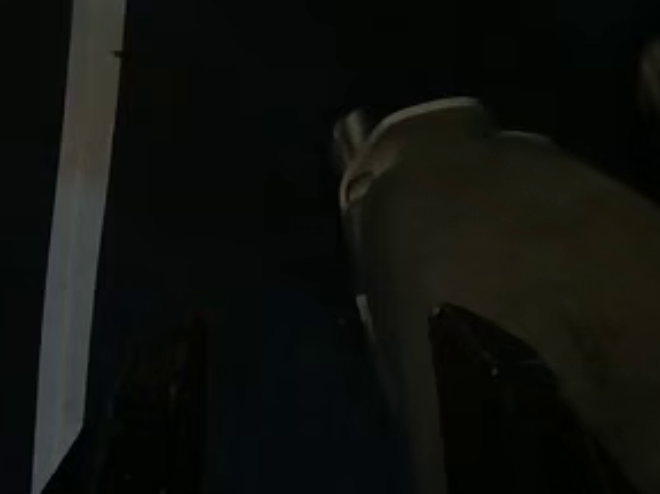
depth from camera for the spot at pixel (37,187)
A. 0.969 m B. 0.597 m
B
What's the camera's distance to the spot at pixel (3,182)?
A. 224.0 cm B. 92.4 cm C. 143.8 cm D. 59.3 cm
D
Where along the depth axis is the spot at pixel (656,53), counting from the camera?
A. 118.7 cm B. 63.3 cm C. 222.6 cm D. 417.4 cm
B
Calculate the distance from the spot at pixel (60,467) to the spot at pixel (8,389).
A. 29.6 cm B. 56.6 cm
B
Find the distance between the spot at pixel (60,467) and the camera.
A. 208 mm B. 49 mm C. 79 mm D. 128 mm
C
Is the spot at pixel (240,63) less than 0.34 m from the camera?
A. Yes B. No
B
